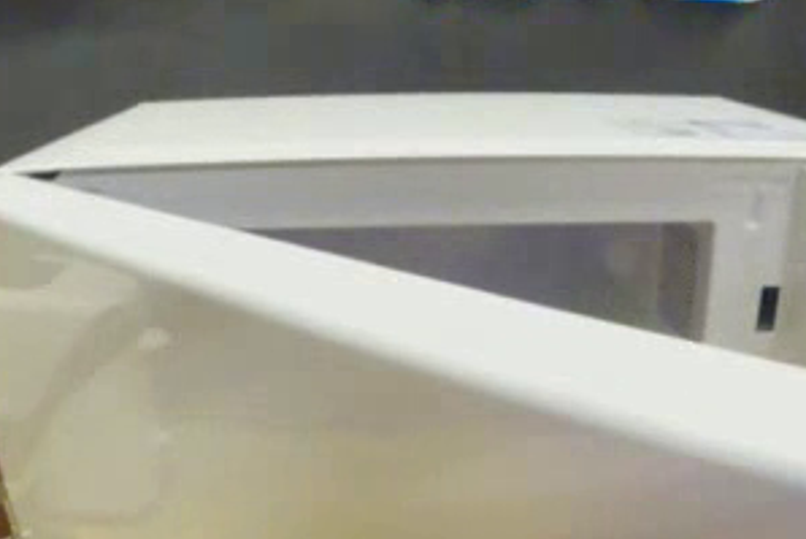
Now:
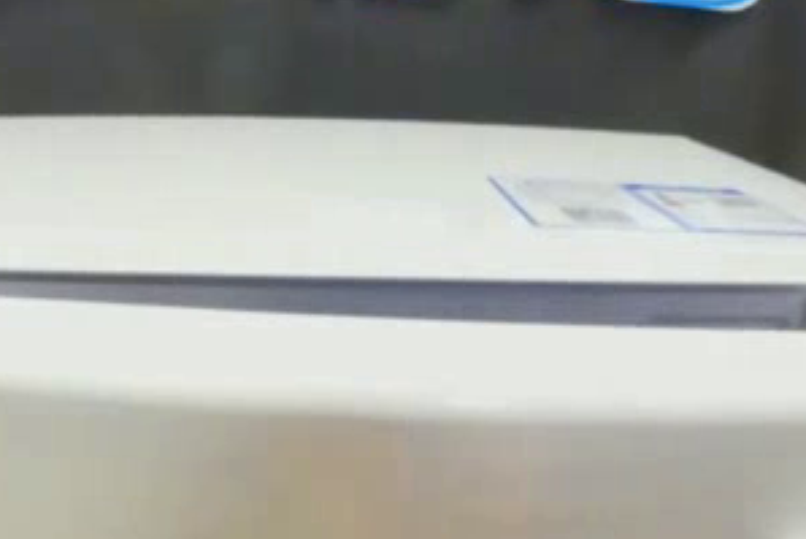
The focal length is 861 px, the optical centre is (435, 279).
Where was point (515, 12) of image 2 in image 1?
[581, 9]
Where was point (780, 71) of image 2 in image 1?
[793, 47]
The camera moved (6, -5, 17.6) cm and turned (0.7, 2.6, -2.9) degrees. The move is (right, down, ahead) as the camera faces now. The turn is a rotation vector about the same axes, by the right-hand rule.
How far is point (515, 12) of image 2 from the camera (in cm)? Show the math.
Same point in image 1: (581, 9)
Lens distortion: too large to triangulate
Depth ≈ 63.3 cm
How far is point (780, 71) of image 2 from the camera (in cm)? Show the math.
Same point in image 1: (793, 47)
Lens distortion: too large to triangulate
Depth ≈ 69.3 cm
